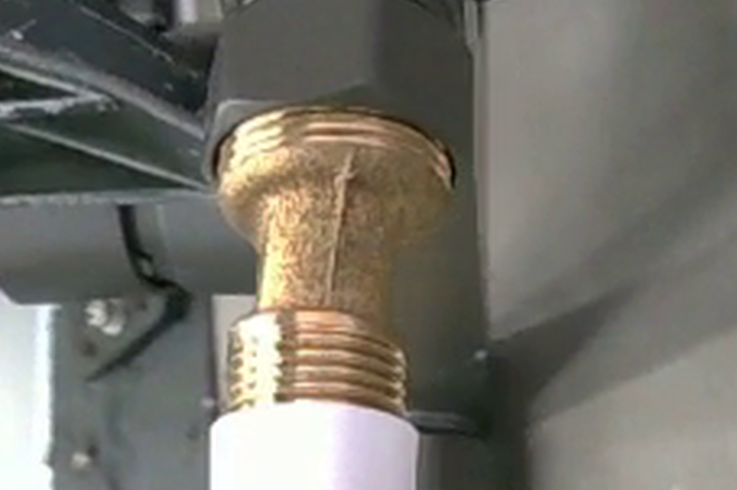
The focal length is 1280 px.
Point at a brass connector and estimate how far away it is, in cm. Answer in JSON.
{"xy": [336, 193], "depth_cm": 13.3}
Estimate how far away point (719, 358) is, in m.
0.240
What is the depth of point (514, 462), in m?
0.283
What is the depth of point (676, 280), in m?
0.252
